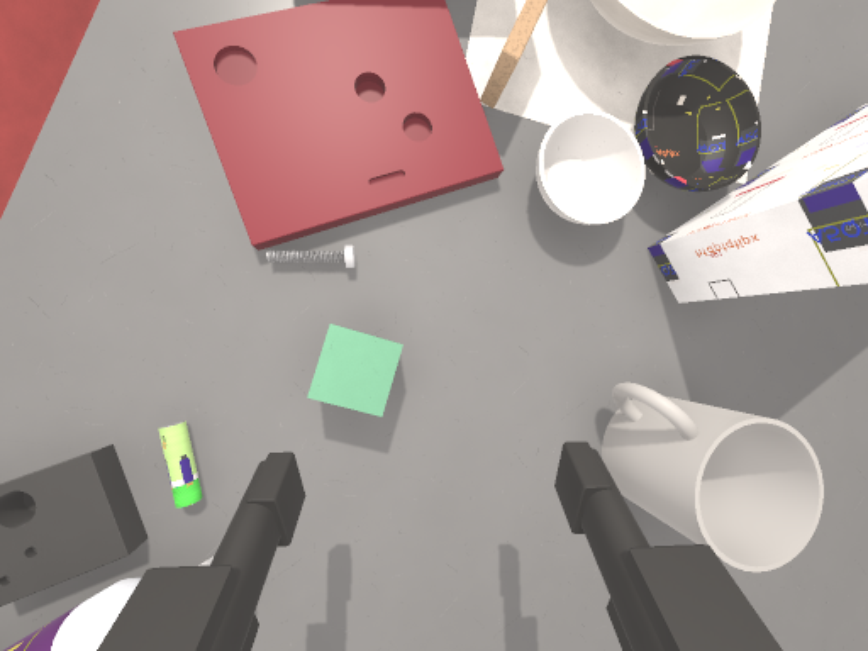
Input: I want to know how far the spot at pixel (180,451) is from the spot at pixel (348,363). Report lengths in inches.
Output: around 5 in
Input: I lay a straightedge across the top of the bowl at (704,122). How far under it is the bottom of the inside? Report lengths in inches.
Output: around 1 in
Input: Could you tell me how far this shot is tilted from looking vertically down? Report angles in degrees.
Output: around 9 degrees
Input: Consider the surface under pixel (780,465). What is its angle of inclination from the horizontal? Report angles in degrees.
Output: around 90 degrees
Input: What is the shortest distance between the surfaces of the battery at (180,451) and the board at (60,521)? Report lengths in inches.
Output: around 1 in
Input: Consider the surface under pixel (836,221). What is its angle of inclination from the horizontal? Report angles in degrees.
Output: around 90 degrees
